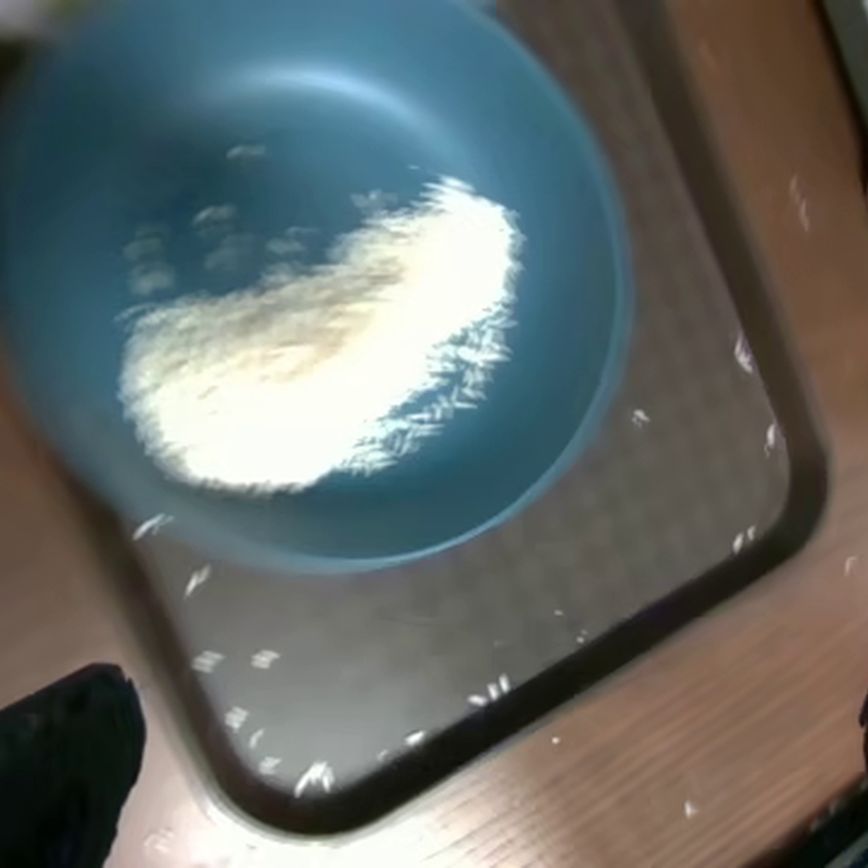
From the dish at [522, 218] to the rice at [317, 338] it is 93 mm.
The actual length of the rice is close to 151 mm.
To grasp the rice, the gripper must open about 78 mm.
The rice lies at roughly 289 mm from the camera.
